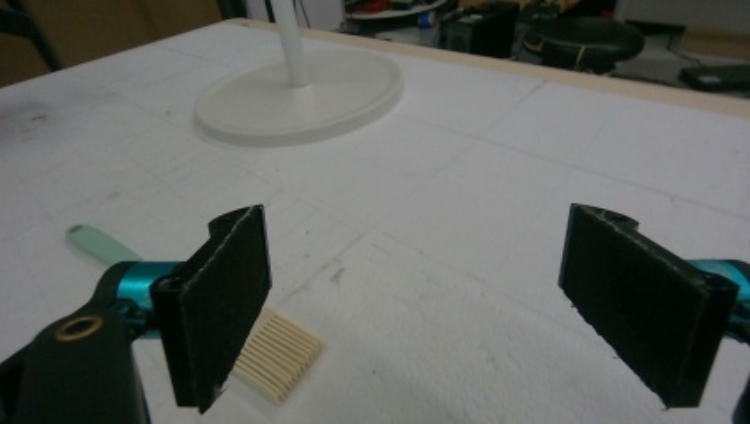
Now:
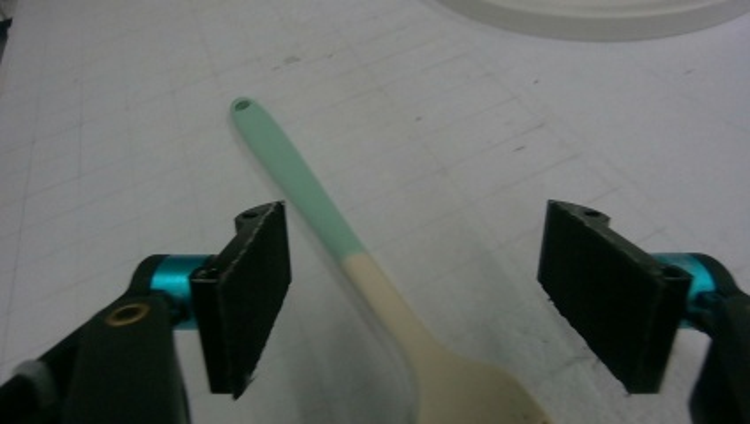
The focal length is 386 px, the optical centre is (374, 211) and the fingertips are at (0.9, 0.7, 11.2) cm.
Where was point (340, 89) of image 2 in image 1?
[152, 203]
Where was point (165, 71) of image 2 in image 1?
[0, 226]
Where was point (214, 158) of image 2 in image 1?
[57, 266]
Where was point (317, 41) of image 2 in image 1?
[132, 180]
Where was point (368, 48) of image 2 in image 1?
[171, 176]
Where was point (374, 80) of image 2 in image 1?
[176, 193]
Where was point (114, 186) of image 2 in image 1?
out of view
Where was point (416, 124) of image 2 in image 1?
[206, 209]
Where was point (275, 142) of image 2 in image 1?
[105, 243]
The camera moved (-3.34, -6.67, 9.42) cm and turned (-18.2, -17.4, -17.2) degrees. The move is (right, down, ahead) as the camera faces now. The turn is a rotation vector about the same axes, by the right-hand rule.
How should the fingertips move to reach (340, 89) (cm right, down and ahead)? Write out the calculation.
Same point in image 1: (152, 203)
Lens distortion: small
Without the rotation = (152, 203) rotated by (18.2, 17.4, 17.2) degrees = (306, 37)
Disparity in y = 37 - 89 = -52 px
Pixels from centre = 37 - 211 = -174 px
Depth = (focal length · move down - pixels from centre · move ahead) / disparity = (386 · (-6.67) - (-174) · 9.42) / (-52) = (-2574.62 - (-1639.08)) / (-52) = -935.54 / (-52) = 18.0 cm
Right of the camera = (x - centre x) · depth / focal length = (340 - 374) · 18.0 / 386 = -1.6 cm
Down from the camera = (y - centre y) · depth / focal length = (89 - 211) · 18.0 / 386 = -5.7 cm
Offset = (right, down, depth) - fingertips = (-1.6, -5.7, 18.0) - (0.9, 0.7, 11.2) = (-2.5, -6.4, 6.8) cm
If I closed now, would that point be between the fingertips? no
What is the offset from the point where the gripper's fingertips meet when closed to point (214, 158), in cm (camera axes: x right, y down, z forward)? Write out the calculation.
Same point in image 1: (57, 266)
Lens distortion: small
Without the rotation = (57, 266) rotated by (18.2, 17.4, 17.2) degrees = (225, 76)
Disparity in y = 76 - 158 = -82 px
Pixels from centre = 76 - 211 = -135 px
Depth = (focal length · move down - pixels from centre · move ahead) / disparity = (386 · (-6.67) - (-135) · 9.42) / (-82) = (-2574.62 - (-1271.7)) / (-82) = -1302.92 / (-82) = 15.9 cm
Right of the camera = (x - centre x) · depth / focal length = (214 - 374) · 15.9 / 386 = -6.6 cm
Down from the camera = (y - centre y) · depth / focal length = (158 - 211) · 15.9 / 386 = -2.2 cm
Offset = (right, down, depth) - fingertips = (-6.6, -2.2, 15.9) - (0.9, 0.7, 11.2) = (-7.5, -2.9, 4.7) cm
If I closed now, would that point be between the fingertips? no
